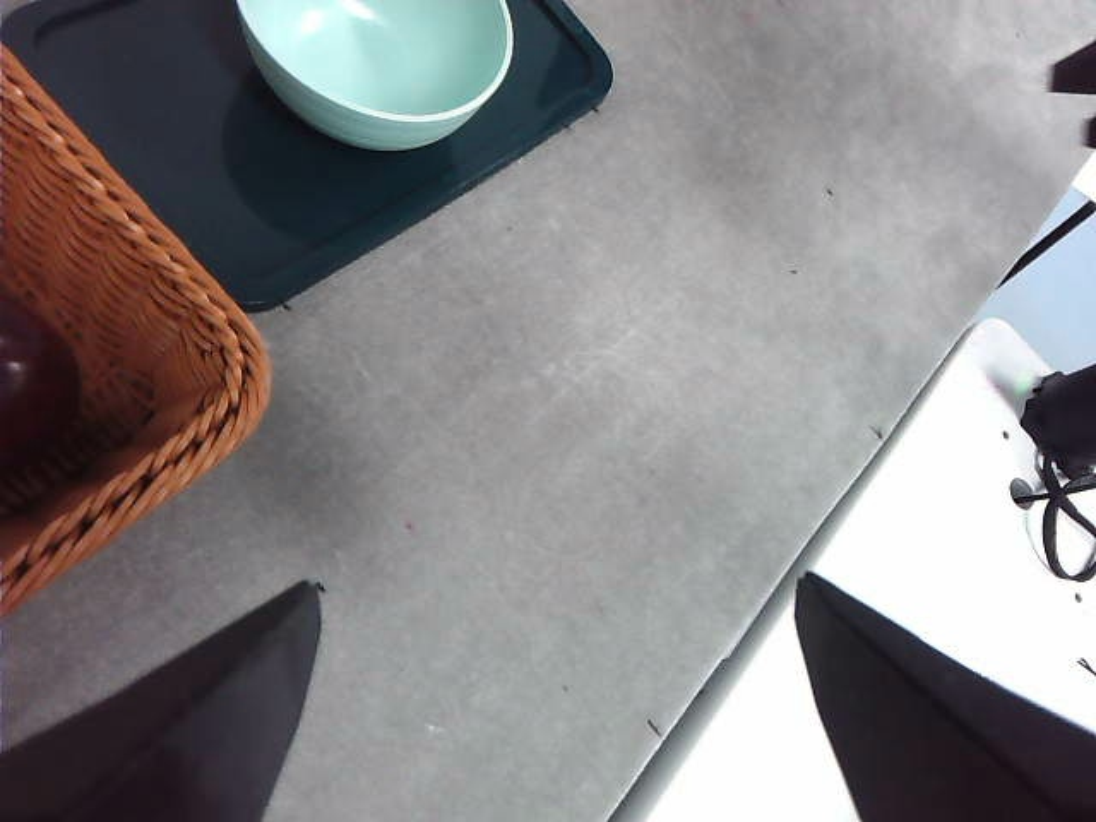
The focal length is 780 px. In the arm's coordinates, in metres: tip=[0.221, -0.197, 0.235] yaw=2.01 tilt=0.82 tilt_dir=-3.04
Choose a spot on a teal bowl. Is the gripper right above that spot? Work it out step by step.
Teal bowl: at (386, 76)
Where the gripper would land: (386, 687)
Gap right in the picture ~ -0.025 m
Gap up in the picture ~ 0.290 m
Picture right, in the arm's axes = (cos(yaw), sin(yaw)) = (cos(2.01), sin(2.01)) = (-0.425, 0.905)
Picture up, in the arm's axes = (-sin(yaw), cos(yaw)) = (-0.905, -0.425)
Move = gap right * picture right + gap up * picture up = -0.025 * (-0.425, 0.905) + 0.290 * (-0.905, -0.425) = (-0.252, -0.146) m
Target = tip + move = (0.221, -0.197) + (-0.252, -0.146) = (-0.031, -0.343) m
Distance to move = sqrt((-0.252)**2 + (-0.146)**2) = 0.291 m
Lined up (within 0.02 m)? 0.291 >= 0.02, so no
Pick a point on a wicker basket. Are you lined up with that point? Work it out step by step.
Wicker basket: at (168, 355)
Where the gripper would land: (386, 687)
Gap right in the picture ~ -0.092 m
Gap up in the picture ~ 0.110 m
Picture right, in the arm's axes = (cos(yaw), sin(yaw)) = (cos(2.01), sin(2.01)) = (-0.425, 0.905)
Picture up, in the arm's axes = (-sin(yaw), cos(yaw)) = (-0.905, -0.425)
Move = gap right * picture right + gap up * picture up = -0.092 * (-0.425, 0.905) + 0.110 * (-0.905, -0.425) = (-0.060, -0.130) m
Target = tip + move = (0.221, -0.197) + (-0.060, -0.130) = (0.161, -0.327) m
Distance to move = sqrt((-0.060)**2 + (-0.130)**2) = 0.143 m
Lined up (within 0.02 m)? 0.143 >= 0.02, so no
